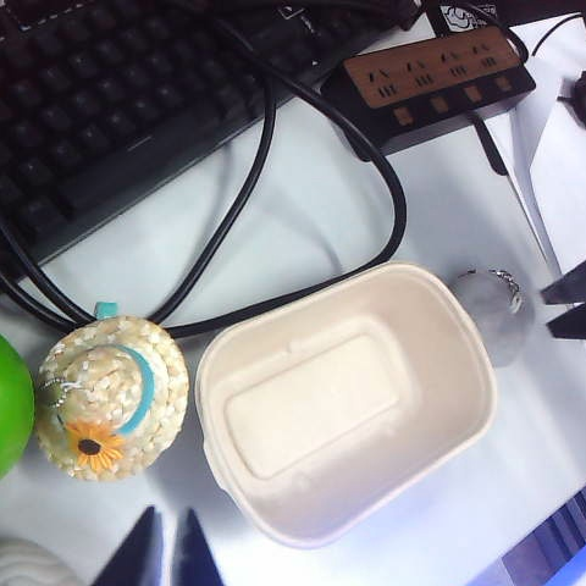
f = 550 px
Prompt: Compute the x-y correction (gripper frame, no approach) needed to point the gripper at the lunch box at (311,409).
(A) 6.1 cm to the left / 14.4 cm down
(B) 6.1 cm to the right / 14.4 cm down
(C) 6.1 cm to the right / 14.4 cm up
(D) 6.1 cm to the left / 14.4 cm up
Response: (B)

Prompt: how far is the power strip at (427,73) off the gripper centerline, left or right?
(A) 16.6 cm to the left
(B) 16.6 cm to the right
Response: (B)

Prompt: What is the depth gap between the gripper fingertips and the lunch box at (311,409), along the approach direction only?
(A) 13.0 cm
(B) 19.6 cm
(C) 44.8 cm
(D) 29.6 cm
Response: (B)

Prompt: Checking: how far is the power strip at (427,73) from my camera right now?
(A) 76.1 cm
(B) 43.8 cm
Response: (B)

